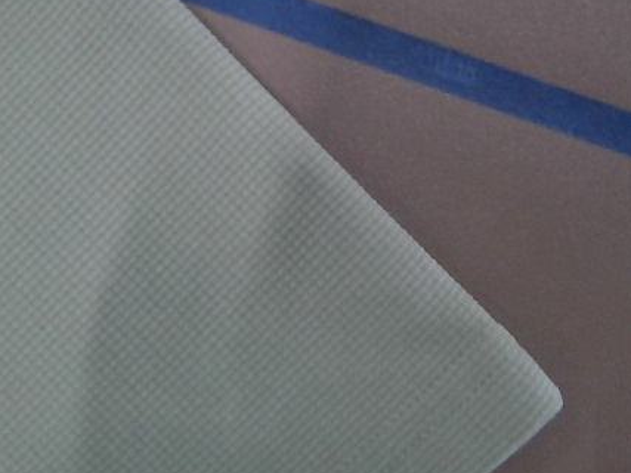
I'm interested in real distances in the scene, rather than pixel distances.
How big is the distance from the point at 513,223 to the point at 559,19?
49 millimetres

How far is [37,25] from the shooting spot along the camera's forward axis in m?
0.158

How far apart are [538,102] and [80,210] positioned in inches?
4.34

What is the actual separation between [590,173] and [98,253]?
0.117 meters

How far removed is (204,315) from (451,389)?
0.199 ft

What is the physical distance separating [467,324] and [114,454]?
0.289ft

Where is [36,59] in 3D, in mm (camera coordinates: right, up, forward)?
(-65, 41, 159)

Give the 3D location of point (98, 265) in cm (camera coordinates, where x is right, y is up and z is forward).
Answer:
(-5.0, -0.7, 16.2)

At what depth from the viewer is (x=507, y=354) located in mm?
162

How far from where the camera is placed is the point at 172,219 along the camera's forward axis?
16.1cm

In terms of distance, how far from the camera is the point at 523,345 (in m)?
0.162

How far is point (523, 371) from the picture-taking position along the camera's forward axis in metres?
0.162

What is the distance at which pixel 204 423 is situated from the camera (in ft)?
0.539

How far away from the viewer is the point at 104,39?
15.8 cm

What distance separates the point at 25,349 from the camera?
0.537ft

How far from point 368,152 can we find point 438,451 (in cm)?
7.2

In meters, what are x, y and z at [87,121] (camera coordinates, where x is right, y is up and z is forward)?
(-0.053, 0.027, 0.160)

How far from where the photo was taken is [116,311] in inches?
6.40
